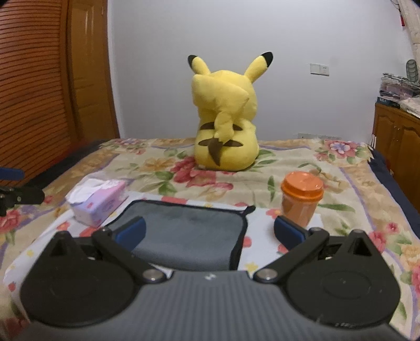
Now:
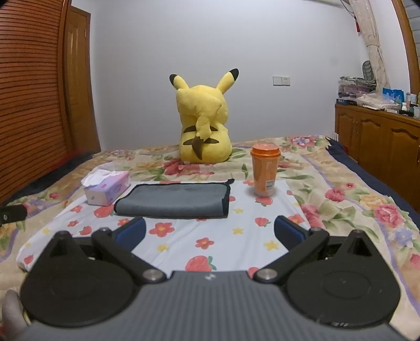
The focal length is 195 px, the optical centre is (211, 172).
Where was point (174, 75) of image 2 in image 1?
[193, 56]
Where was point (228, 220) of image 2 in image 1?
hidden
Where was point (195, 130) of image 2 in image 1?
[213, 128]
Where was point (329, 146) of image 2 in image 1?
[372, 159]
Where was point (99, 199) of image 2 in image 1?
[86, 219]
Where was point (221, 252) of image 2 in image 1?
hidden
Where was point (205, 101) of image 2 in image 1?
[228, 93]
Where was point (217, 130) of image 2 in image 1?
[242, 129]
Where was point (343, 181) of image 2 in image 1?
[386, 218]
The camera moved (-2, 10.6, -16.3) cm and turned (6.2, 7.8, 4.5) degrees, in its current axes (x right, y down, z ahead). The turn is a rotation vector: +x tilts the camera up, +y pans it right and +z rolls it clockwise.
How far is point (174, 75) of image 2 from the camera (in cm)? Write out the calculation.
Match in image 1: (193, 56)
Lens distortion: too large to triangulate
Depth ≈ 91.3 cm
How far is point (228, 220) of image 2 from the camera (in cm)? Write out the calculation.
Match in image 1: hidden, so can't triangulate
Depth ≈ 43.0 cm
